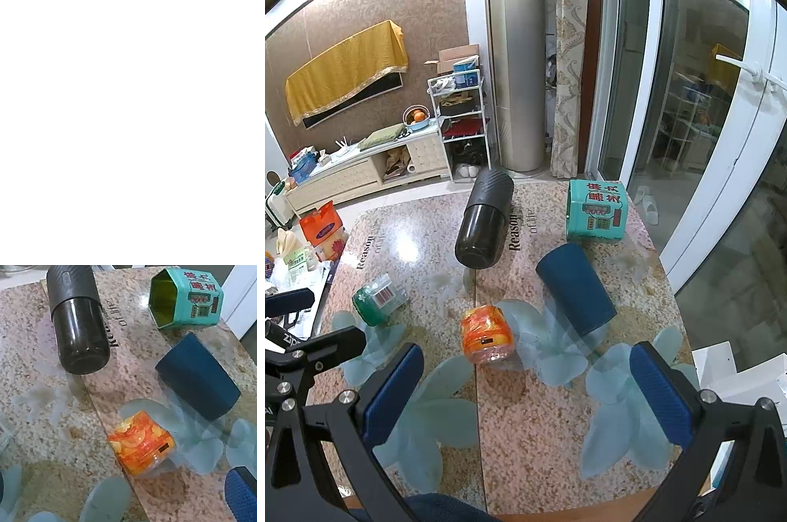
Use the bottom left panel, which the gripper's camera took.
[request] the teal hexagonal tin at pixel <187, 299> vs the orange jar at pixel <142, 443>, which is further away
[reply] the teal hexagonal tin
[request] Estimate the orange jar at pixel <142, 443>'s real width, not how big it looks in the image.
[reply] around 2.4 inches
